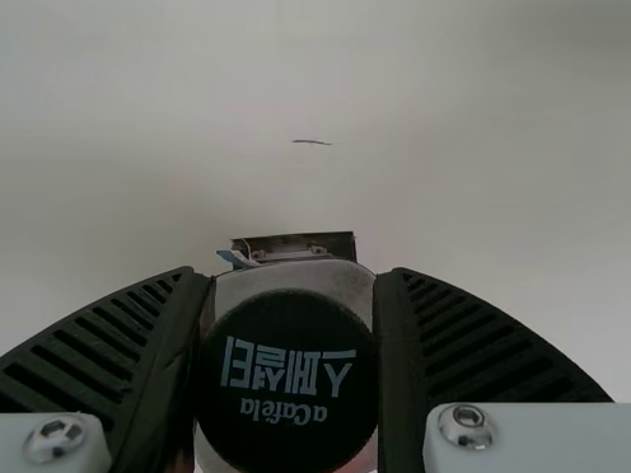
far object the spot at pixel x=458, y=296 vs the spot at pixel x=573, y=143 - The spot at pixel x=573, y=143
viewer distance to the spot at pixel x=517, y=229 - 297 millimeters
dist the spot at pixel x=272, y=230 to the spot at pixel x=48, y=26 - 183 millimeters
